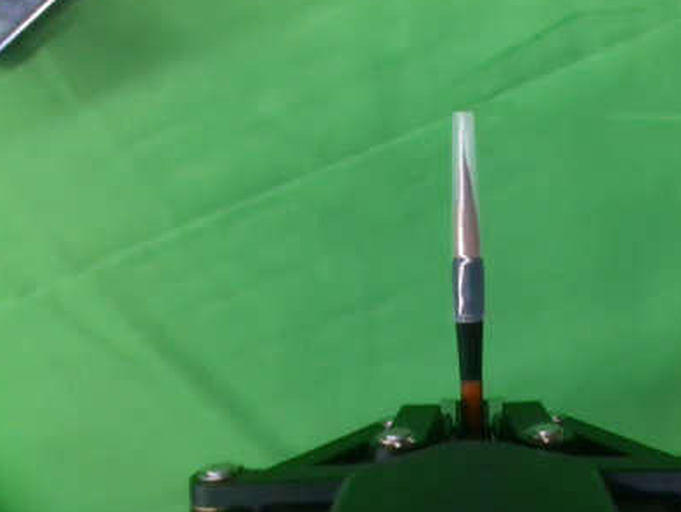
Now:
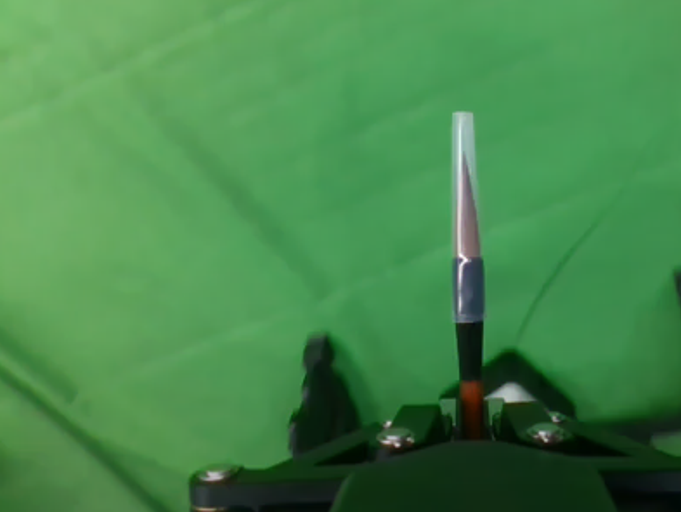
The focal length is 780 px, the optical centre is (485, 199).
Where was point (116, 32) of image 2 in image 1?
[84, 238]
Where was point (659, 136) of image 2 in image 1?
[617, 336]
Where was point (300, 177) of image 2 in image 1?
[265, 364]
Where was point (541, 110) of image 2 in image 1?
[499, 311]
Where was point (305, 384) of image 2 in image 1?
out of view
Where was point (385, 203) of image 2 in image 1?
[348, 388]
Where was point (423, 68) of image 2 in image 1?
[382, 273]
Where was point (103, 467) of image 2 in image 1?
out of view
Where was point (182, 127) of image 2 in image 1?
[150, 320]
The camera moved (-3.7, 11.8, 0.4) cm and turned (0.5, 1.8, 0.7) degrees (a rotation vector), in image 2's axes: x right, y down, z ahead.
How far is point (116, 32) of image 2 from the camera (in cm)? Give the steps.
Same point in image 1: (84, 238)
Lens distortion: small
With the camera's turn undone = (84, 238) rotated by (-0.5, -1.8, -0.7) degrees = (53, 251)
Shift in y = 251 − 32 = 219 px
Pixels from centre = 251 − 199 = 52 px
Depth = (focal length × move down − pixels from centre × move ahead) / shift = (780 × 11.8 − 52 × 0.4) / 219 = (9204 − 20.8) / 219 = 9183.2 / 219 = 41.9 cm
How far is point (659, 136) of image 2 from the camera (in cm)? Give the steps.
Same point in image 1: (617, 336)
Lens distortion: small
With the camera's turn undone = (617, 336) rotated by (-0.5, -1.8, -0.7) degrees = (594, 341)
Shift in y = 341 − 136 = 205 px
Pixels from centre = 341 − 199 = 142 px
Depth = (focal length × move down − pixels from centre × move ahead) / shift = (780 × 11.8 − 142 × 0.4) / 205 = (9204 − 56.8) / 205 = 9147.2 / 205 = 44.6 cm
